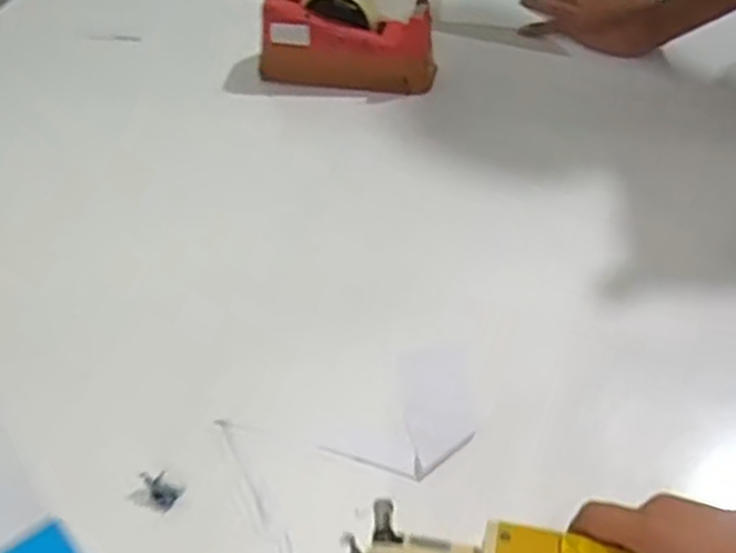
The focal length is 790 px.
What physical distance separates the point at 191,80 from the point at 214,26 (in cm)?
11.9

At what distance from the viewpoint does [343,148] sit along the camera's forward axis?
85.5 centimetres

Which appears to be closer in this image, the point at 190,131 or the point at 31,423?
the point at 31,423

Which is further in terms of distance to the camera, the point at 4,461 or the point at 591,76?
the point at 591,76

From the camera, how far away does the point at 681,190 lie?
81.6cm

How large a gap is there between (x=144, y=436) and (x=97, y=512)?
65mm

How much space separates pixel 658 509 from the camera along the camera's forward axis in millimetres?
453

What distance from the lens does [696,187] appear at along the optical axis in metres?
0.810

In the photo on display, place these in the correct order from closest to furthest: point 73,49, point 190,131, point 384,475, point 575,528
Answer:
1. point 575,528
2. point 384,475
3. point 190,131
4. point 73,49

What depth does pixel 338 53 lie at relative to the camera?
90.2 centimetres

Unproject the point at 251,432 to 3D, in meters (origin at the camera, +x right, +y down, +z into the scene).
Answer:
(-0.094, 0.126, 0.640)

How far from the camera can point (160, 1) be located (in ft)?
3.630

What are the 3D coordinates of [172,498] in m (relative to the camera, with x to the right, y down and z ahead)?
(-0.149, 0.168, 0.604)

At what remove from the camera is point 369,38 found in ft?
2.907

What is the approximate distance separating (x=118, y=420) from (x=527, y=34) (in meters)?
0.672

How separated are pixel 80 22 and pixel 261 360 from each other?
0.631m

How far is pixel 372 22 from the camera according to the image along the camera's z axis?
0.889 meters

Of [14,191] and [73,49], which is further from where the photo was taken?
[73,49]

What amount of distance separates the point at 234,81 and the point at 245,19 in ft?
0.438

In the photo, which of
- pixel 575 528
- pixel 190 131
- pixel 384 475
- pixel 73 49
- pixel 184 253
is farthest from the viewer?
pixel 73 49

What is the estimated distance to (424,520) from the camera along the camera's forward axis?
1.945 ft

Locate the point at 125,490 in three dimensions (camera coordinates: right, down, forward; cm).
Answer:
(-18.7, 16.5, 61.3)

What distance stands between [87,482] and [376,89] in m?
0.545
